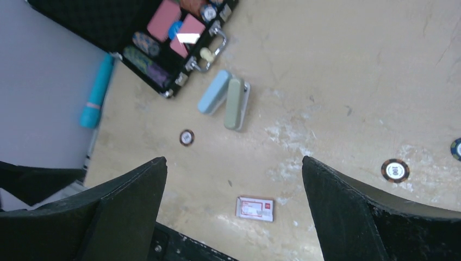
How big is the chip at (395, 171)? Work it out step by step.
Physical span ≈ 3.8 cm
Endpoints: (395, 159), (395, 182)
Apparent span = 182 − 159 = 23 px
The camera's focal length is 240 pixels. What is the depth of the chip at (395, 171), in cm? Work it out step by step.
Distance from the camera = focal length × physical span / apparent span = 240 × 3.8 / 23 = 39.7 cm
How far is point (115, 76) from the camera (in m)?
0.680
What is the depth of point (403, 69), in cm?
40.6
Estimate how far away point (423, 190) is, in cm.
37.1
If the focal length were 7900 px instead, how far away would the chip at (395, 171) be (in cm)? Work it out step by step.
Distance from the camera = focal length × physical span / apparent span = 7900 × 3.8 / 23 = 1305.2 cm
